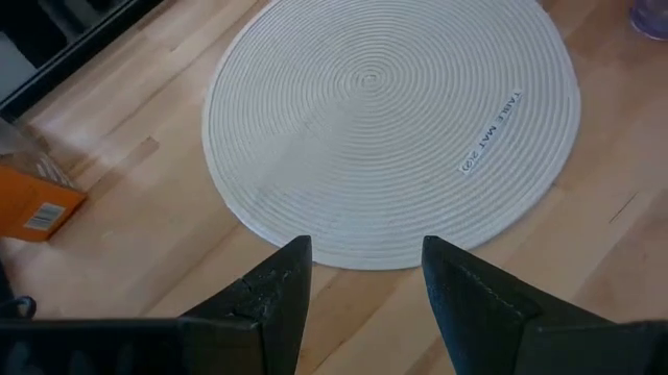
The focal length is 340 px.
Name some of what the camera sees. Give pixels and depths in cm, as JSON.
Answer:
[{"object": "round white woven table mat", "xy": [391, 124], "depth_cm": 31.6}, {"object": "wooden table", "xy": [137, 208], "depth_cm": 34.6}]

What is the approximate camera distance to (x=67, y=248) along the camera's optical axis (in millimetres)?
346

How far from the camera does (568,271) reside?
9.51 inches

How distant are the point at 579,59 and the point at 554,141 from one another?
89 millimetres

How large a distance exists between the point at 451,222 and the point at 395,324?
91 millimetres

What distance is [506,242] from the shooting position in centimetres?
25.8

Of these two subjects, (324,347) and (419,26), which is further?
(419,26)

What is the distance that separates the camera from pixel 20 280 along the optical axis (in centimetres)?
34.4

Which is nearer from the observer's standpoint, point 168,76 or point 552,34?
point 552,34

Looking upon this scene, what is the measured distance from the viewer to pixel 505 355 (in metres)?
0.063

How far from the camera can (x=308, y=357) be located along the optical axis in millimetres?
258

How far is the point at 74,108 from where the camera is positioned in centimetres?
42.7

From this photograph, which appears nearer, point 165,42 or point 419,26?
point 419,26

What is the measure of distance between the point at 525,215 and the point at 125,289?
35.7cm

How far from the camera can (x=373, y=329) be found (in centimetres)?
25.6

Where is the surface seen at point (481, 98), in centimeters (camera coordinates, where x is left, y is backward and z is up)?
(-13.2, -30.6, 8.4)

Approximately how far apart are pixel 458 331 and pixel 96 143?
45.2cm

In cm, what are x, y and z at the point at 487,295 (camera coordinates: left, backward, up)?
(-3.0, -6.8, -2.1)
